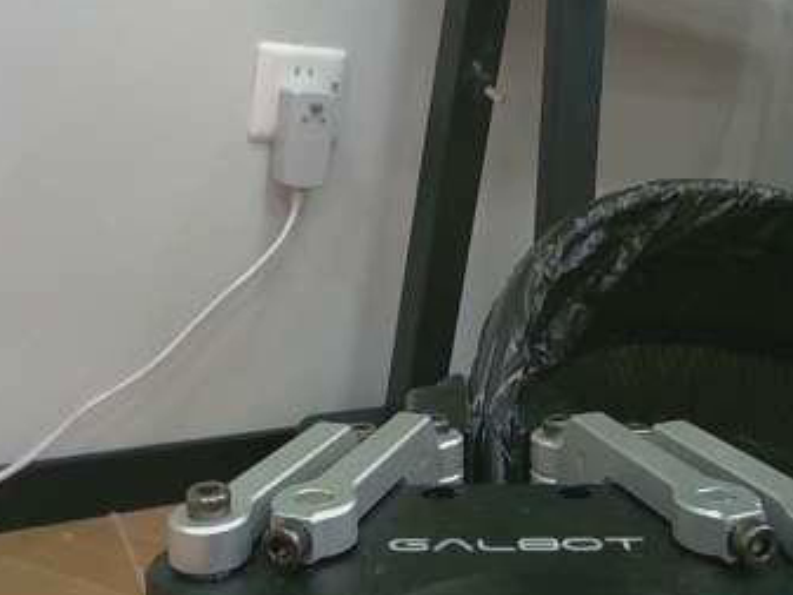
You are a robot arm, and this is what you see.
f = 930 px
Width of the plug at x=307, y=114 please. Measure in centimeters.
5 cm

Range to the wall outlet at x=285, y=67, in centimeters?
80 cm

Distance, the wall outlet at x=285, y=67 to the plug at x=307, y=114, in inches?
2 in

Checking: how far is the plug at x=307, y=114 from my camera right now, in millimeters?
792 mm

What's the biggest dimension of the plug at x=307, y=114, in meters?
0.08 m

